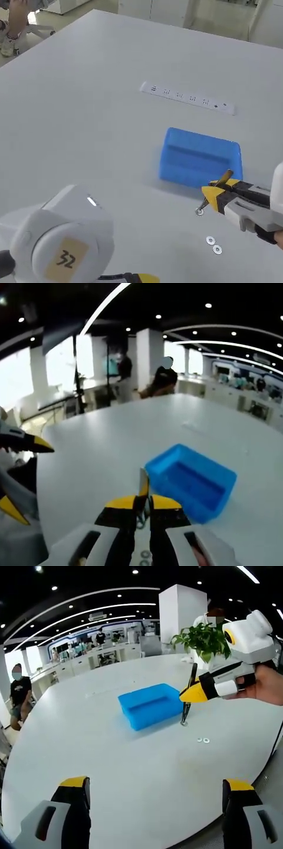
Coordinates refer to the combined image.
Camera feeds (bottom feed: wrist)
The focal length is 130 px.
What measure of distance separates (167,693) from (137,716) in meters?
0.17

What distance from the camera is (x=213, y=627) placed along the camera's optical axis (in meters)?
0.53

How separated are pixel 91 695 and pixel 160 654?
7.442 ft

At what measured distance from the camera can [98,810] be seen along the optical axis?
158 mm

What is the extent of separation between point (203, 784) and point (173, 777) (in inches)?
2.35

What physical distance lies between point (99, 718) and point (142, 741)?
0.18 metres

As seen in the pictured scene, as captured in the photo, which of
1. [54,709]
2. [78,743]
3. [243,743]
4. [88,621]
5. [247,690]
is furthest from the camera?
[88,621]

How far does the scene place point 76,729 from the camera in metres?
0.36

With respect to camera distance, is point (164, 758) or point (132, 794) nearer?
point (132, 794)

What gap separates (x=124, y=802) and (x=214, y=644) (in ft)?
2.50

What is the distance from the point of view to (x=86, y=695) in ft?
1.82

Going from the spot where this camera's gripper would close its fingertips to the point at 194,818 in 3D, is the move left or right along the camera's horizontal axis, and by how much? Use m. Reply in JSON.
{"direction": "right", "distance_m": 0.061}

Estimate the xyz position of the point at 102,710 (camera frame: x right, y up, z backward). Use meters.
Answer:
(-0.139, -0.010, -0.425)

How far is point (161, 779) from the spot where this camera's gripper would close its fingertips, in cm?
11.4

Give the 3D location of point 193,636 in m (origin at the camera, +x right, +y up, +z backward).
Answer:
(0.284, 0.420, -0.589)

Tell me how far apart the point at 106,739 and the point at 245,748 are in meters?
0.35

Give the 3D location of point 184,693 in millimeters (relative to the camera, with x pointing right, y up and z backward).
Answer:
(72, 25, -201)

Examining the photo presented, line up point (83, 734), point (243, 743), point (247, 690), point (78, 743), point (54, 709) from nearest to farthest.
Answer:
1. point (247, 690)
2. point (243, 743)
3. point (78, 743)
4. point (83, 734)
5. point (54, 709)

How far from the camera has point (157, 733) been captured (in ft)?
0.99

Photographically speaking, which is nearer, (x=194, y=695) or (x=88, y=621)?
(x=194, y=695)

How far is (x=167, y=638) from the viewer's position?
9.312 ft

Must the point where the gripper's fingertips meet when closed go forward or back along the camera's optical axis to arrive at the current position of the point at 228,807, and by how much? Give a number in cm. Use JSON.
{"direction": "back", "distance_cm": 6.2}

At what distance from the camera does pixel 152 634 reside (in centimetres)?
256.7

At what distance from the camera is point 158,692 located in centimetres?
42.2

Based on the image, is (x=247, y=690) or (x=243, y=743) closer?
(x=247, y=690)

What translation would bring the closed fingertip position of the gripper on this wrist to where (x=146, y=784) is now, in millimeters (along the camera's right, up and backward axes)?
(-12, -73, -87)

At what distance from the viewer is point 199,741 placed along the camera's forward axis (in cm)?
26.2
